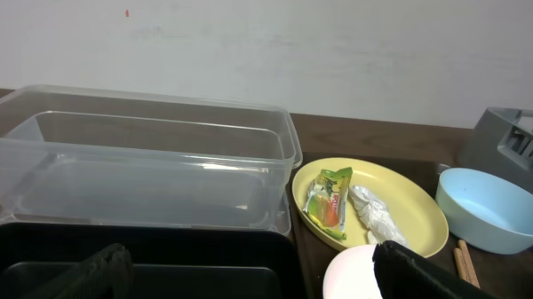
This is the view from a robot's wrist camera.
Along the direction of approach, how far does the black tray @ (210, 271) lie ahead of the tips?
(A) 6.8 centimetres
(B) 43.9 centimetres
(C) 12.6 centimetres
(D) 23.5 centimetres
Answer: C
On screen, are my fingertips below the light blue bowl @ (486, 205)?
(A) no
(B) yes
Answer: B
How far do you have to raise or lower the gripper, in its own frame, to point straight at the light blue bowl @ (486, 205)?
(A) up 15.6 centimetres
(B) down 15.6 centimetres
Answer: B
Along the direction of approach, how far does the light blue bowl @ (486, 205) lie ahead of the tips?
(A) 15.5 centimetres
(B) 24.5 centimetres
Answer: B
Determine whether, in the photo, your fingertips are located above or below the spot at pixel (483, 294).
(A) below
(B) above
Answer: B
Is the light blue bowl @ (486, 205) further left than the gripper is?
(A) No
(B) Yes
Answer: A
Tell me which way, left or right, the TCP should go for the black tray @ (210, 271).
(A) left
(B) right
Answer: A
